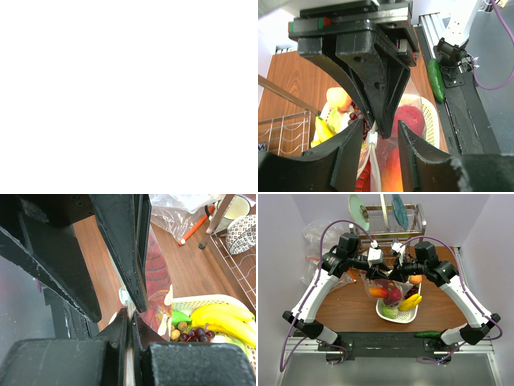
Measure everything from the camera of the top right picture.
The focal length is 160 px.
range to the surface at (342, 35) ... 8.7 cm
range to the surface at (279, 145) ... 52.0 cm
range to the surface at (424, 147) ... 8.2 cm
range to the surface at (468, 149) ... 47.4 cm
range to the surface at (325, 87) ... 64.0 cm
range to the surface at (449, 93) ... 55.7 cm
